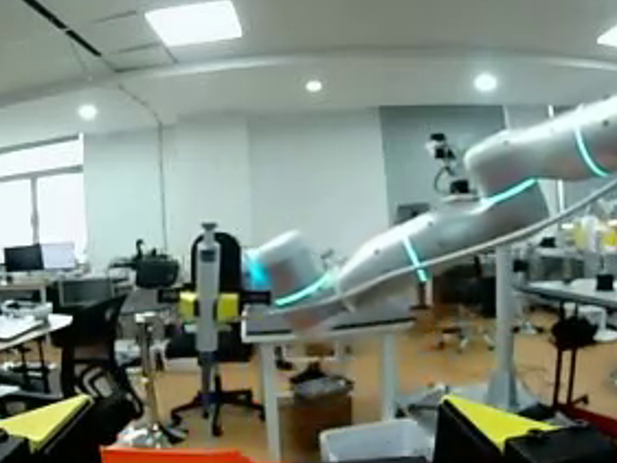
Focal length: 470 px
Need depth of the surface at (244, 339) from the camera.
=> 177.9 cm from the camera.
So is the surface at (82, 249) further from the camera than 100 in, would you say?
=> yes
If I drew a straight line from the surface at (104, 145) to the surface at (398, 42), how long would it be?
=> About 360.6 cm, straight-line.
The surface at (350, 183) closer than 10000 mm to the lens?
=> yes
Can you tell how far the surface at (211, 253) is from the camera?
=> Its depth is about 51.1 cm.
